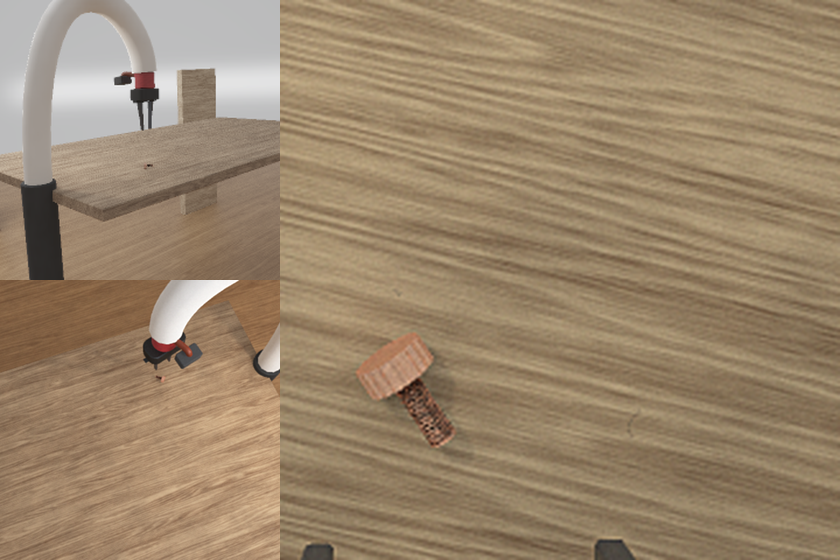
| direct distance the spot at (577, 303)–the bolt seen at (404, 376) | 5.2 cm. |
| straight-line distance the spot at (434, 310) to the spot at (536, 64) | 6.9 cm. |
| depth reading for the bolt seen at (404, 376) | 23.8 cm. |
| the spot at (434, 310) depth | 25.5 cm. |
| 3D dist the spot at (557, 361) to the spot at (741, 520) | 6.7 cm. |
